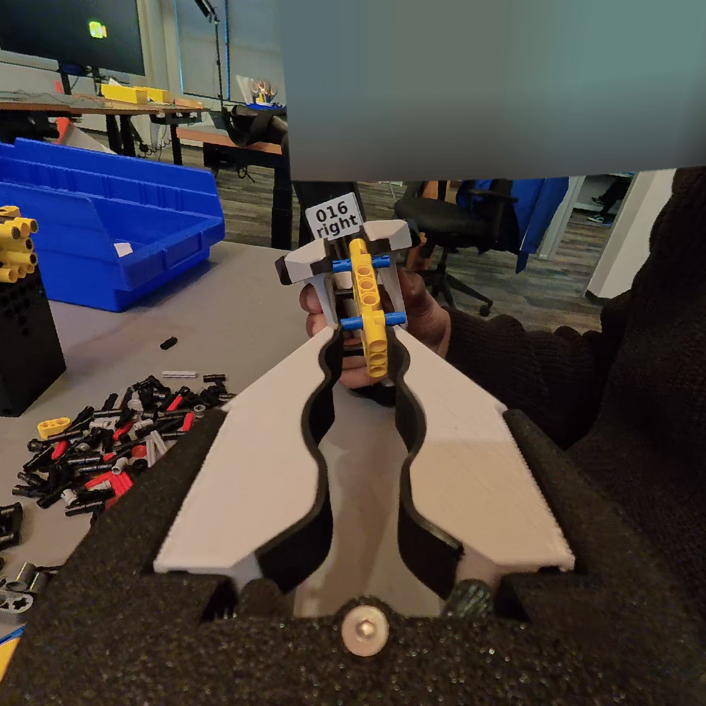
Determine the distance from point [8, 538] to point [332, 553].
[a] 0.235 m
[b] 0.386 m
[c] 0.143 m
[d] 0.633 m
[c] 0.143 m

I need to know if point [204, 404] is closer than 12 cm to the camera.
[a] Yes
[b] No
[b] No

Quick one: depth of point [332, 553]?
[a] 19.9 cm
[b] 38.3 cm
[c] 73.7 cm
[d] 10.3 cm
[a] 19.9 cm

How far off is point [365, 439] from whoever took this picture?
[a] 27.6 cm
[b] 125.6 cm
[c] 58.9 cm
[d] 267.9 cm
[a] 27.6 cm

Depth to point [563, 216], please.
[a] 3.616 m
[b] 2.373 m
[a] 3.616 m

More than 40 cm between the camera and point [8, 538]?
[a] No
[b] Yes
[a] No

